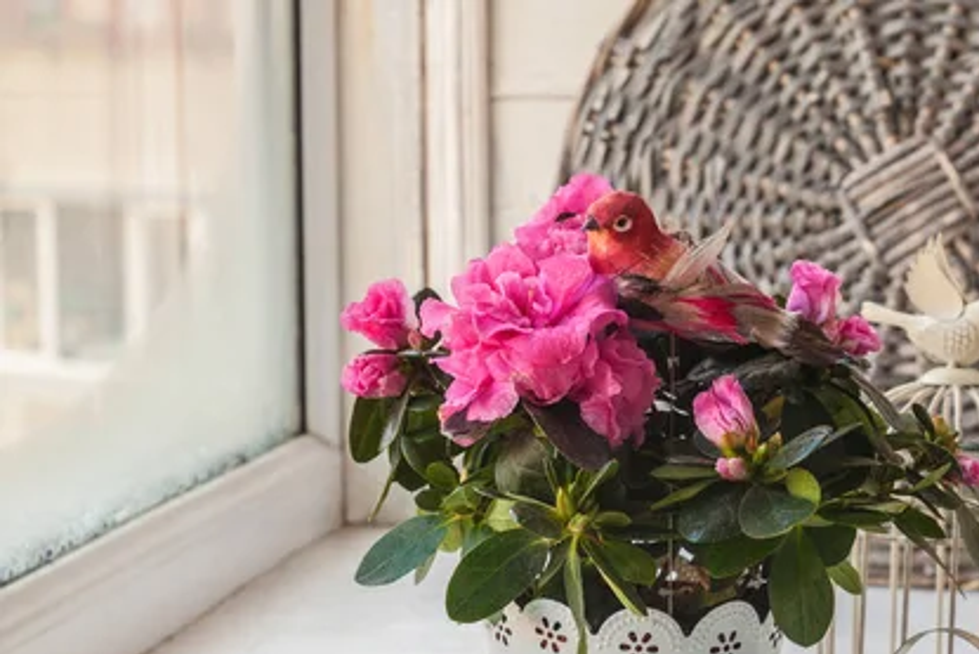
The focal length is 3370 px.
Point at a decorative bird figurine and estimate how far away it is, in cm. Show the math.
Position in the image: (690, 284)
Edges: (586, 223), (833, 362)
Size in pixels = √((833 - 586)² + (362 - 223)²) = 283 px
Real size ≈ 12.1 cm
Distance from the camera = focal length × real size / size in pixels = 3370 × 12.1 / 283 = 144.1 cm
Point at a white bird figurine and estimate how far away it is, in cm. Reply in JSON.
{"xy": [944, 317], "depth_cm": 164.3}
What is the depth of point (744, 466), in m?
1.410
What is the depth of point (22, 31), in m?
1.784
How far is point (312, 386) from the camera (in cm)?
235.0
